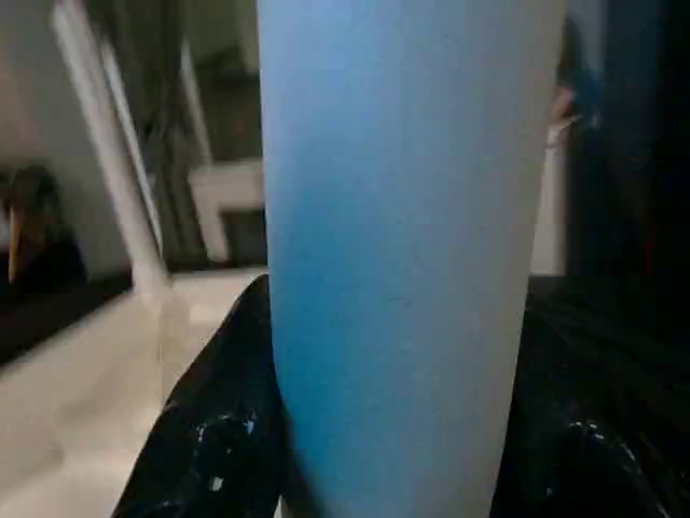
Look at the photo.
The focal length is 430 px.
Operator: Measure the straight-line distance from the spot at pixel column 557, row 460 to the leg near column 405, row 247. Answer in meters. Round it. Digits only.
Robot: 0.04
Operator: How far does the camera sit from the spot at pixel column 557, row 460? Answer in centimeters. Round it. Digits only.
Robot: 6
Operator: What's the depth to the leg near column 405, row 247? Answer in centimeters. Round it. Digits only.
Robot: 6
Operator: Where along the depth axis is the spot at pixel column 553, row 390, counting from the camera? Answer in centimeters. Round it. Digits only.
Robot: 7
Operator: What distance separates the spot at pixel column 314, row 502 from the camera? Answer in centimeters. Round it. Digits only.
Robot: 8
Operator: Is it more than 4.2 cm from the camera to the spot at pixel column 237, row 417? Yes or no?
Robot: Yes
